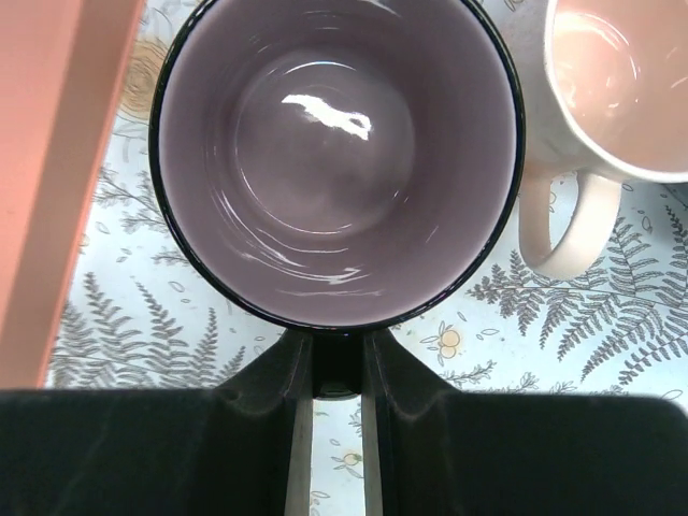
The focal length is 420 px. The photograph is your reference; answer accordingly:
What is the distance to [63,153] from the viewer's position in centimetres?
19.9

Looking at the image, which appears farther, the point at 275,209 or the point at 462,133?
the point at 275,209

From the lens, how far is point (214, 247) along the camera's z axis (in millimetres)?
110

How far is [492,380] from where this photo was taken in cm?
23.7

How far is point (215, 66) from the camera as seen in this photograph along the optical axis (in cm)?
11.1

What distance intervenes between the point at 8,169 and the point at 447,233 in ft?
0.732

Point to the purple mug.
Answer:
(333,161)

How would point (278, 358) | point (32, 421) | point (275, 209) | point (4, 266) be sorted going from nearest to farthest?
point (32, 421) < point (278, 358) < point (275, 209) < point (4, 266)

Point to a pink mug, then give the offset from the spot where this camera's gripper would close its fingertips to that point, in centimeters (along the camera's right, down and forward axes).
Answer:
(629, 86), offset (13.9, -10.4, 5.2)

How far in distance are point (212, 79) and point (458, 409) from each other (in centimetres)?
10.7

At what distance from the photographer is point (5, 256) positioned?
217mm

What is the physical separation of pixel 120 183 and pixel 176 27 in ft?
0.280

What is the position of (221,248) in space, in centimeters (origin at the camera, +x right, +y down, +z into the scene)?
(-3.3, -0.4, 11.2)

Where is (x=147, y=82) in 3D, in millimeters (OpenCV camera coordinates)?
(-102, -93, 216)

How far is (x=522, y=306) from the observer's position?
22.9cm

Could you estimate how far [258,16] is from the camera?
0.110 metres

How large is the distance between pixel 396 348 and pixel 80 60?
19.2 cm

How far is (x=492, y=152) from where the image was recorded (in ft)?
0.365

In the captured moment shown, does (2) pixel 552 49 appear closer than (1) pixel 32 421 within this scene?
No
